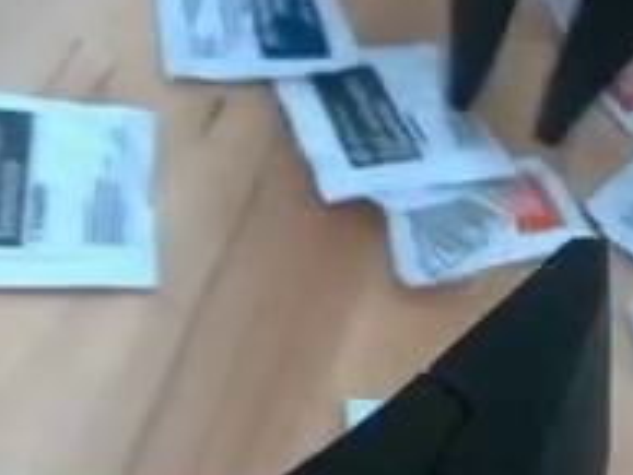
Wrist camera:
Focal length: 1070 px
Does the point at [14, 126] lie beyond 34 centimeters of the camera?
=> no
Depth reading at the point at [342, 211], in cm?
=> roughly 27.4 centimeters
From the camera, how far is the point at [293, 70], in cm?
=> roughly 29.4 centimeters
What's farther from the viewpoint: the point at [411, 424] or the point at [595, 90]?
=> the point at [595, 90]
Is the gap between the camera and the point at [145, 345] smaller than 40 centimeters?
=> yes
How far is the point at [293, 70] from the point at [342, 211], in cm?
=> roughly 4.5 centimeters
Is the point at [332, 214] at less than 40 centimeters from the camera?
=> yes
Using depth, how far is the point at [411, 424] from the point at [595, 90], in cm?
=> roughly 22.8 centimeters
